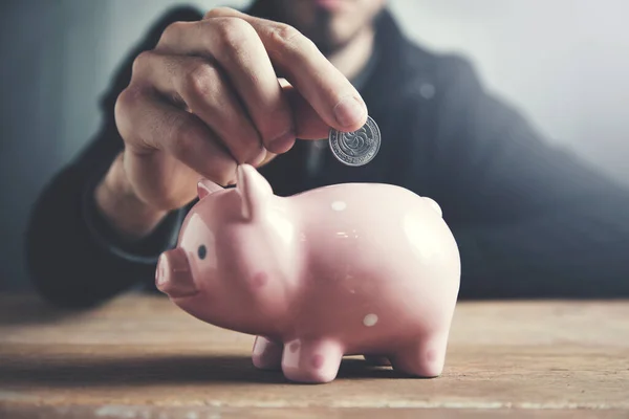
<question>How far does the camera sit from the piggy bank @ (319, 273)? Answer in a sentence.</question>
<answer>Seen from the camera, the piggy bank @ (319, 273) lies at a depth of 0.457 m.</answer>
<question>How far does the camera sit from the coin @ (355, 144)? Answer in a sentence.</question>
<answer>Seen from the camera, the coin @ (355, 144) lies at a depth of 0.503 m.</answer>
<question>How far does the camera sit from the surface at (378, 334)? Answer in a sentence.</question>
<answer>Seen from the camera, the surface at (378, 334) lies at a depth of 0.470 m.</answer>
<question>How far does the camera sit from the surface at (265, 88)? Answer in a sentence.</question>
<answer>Seen from the camera, the surface at (265, 88) lies at a depth of 0.490 m.</answer>
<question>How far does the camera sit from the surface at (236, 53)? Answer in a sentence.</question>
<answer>Seen from the camera, the surface at (236, 53) lies at a depth of 0.493 m.</answer>
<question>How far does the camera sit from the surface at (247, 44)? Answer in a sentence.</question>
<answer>Seen from the camera, the surface at (247, 44) lies at a depth of 0.495 m.</answer>
